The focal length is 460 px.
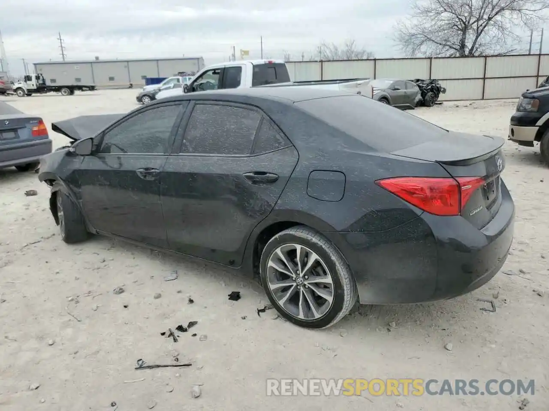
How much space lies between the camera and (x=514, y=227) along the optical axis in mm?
4941

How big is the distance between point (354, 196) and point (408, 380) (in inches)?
44.4

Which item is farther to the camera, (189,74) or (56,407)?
(189,74)

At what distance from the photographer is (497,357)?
2828mm

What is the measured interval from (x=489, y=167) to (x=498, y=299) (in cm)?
119

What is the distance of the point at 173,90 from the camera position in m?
22.0

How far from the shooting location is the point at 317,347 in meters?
2.99

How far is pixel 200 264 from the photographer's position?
4.31 m

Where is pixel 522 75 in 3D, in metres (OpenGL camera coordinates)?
(14.37, 7.54, -26.39)

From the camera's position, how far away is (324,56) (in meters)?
68.6

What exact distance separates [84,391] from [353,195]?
6.41 ft

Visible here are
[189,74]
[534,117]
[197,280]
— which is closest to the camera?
[197,280]

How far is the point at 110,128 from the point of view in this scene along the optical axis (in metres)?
4.25

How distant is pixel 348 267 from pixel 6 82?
48.8m

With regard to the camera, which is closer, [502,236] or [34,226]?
[502,236]

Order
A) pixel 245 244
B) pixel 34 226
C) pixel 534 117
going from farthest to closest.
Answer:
pixel 534 117, pixel 34 226, pixel 245 244

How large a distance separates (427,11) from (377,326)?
131ft

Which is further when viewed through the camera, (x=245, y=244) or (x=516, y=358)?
(x=245, y=244)

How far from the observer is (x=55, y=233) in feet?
17.4

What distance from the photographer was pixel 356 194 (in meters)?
2.74

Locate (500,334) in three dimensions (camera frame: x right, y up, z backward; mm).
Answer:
(1514, -867, -3055)

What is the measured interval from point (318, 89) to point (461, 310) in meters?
2.11

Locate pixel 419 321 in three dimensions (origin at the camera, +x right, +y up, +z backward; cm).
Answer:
(103, -83, -325)
